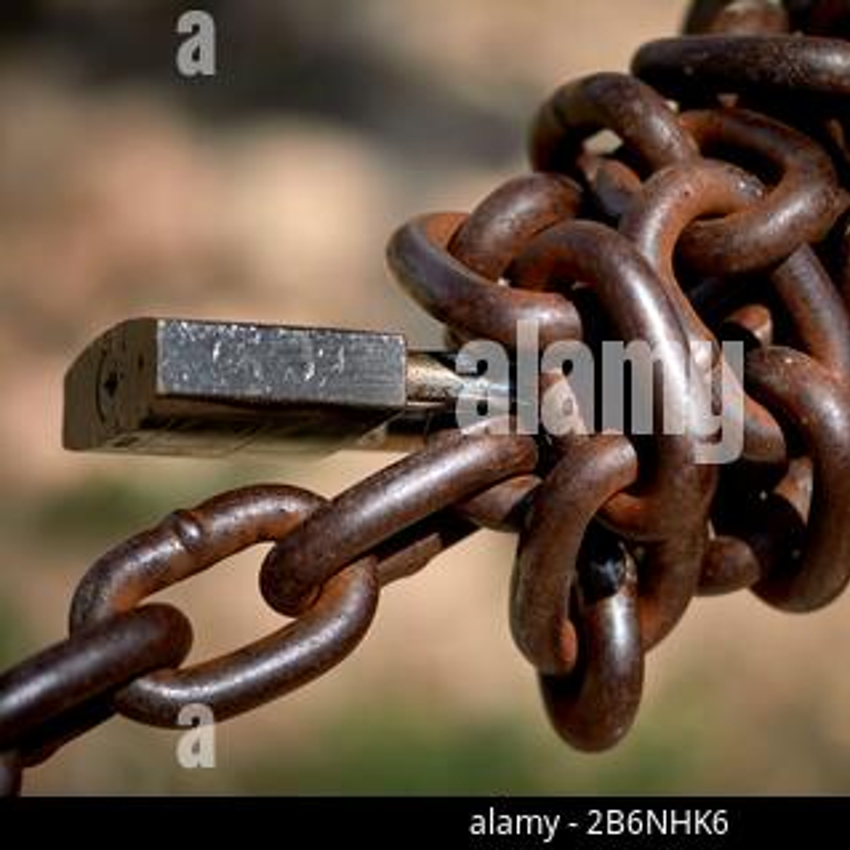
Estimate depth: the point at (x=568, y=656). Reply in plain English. From where the picture was taken, the point at (x=568, y=656) is about 347mm away.
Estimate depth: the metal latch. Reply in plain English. From where the picture was taken, the metal latch is about 326mm away.
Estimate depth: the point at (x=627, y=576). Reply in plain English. From where the picture was taken, the point at (x=627, y=576) is about 345mm away.
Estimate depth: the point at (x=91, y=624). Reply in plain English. From where the picture was taken, the point at (x=91, y=624) is about 319mm away.
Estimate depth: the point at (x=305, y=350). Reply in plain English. From where the picture was taken, the point at (x=305, y=350) is about 329mm away.
